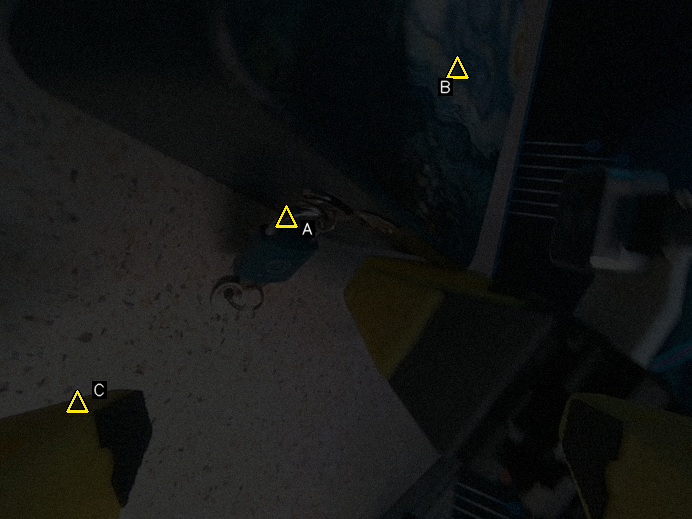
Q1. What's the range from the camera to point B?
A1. 136mm

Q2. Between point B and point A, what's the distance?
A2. 74mm

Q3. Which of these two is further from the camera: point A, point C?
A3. point A

